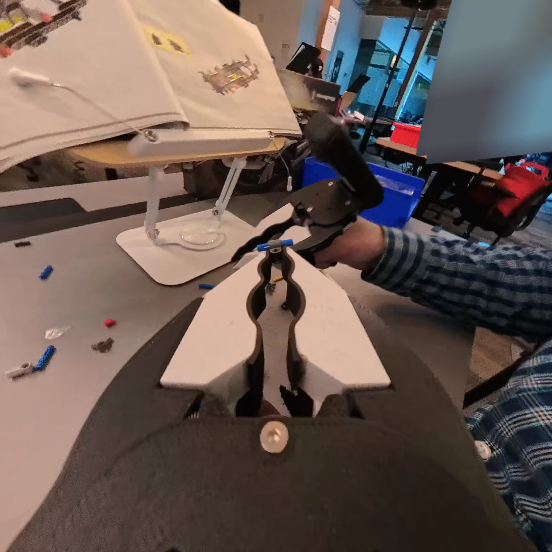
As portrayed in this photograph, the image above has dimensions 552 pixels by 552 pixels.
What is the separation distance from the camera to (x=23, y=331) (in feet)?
0.781

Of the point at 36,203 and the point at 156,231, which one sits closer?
the point at 156,231

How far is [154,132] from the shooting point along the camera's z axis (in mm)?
228

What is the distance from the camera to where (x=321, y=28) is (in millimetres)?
3500

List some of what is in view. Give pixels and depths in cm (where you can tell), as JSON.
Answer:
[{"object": "blue pin", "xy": [287, 243]}, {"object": "table", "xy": [89, 298], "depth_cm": 28.2}]

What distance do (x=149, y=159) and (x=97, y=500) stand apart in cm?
27.6

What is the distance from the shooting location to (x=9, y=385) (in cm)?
20.0

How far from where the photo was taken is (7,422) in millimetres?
181

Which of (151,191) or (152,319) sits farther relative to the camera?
(151,191)

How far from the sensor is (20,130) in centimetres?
18.1

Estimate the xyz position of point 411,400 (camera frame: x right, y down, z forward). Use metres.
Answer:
(0.035, 0.032, 0.060)

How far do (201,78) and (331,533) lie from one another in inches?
15.76

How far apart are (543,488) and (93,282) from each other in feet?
1.493

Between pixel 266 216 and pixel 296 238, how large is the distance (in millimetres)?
62

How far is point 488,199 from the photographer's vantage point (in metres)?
1.603

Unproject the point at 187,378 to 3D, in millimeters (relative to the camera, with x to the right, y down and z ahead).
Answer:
(-25, 29, 65)

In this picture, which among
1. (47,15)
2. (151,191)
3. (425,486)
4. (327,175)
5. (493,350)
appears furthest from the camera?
(493,350)

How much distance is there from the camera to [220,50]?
0.328 metres
